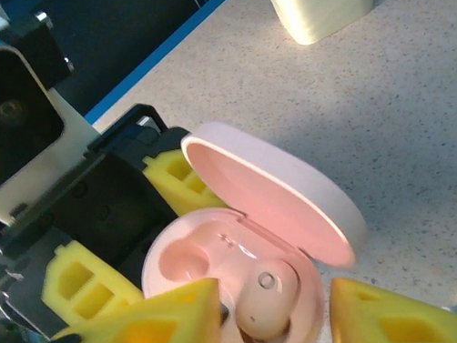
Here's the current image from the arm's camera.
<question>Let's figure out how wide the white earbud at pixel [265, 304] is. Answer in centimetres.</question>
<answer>Approximately 1.5 centimetres</answer>
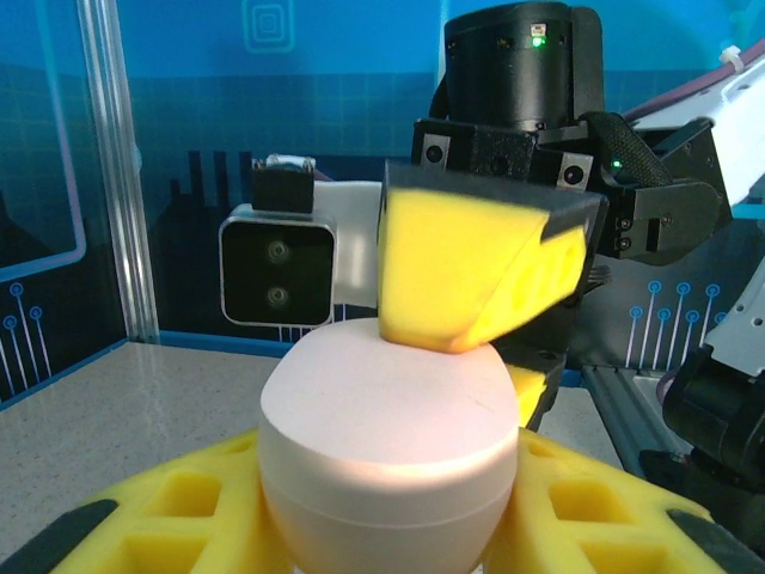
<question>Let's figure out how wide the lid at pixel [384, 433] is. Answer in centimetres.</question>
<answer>Approximately 3.4 centimetres</answer>
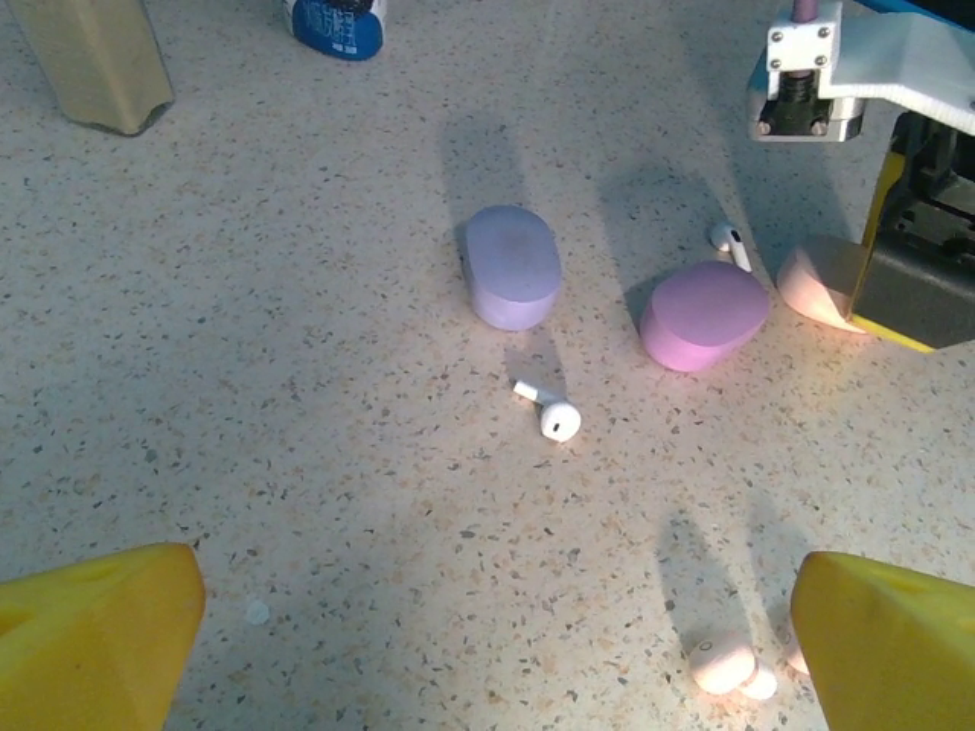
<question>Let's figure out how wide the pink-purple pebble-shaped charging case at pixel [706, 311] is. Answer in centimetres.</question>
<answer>Approximately 4.1 centimetres</answer>
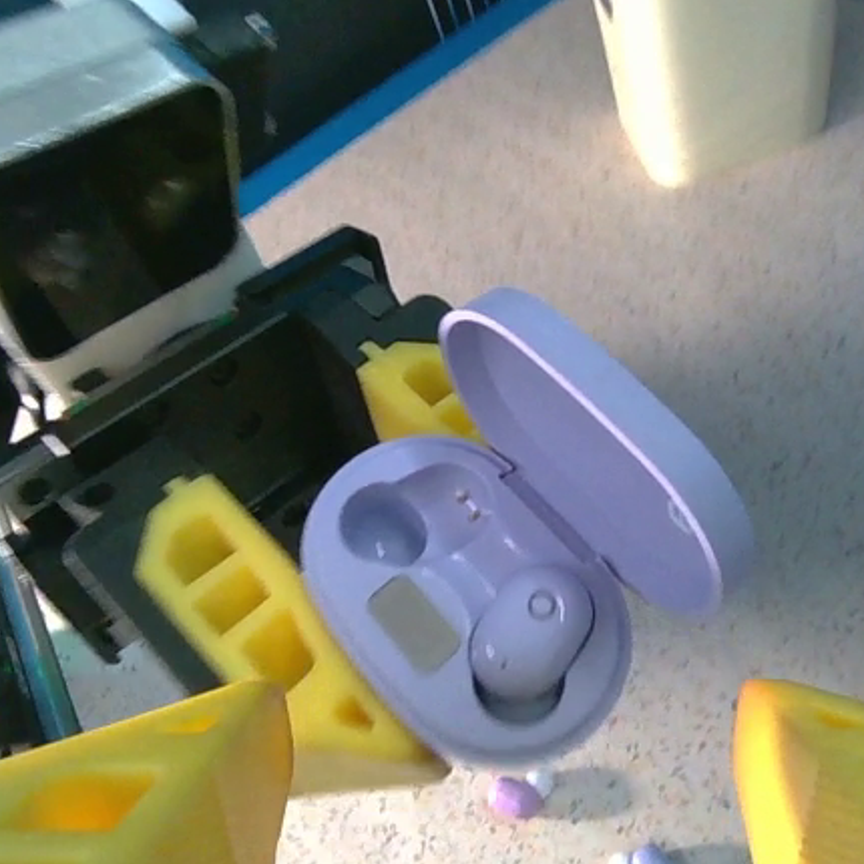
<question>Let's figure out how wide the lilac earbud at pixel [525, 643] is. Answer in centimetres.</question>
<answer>Approximately 1.5 centimetres</answer>
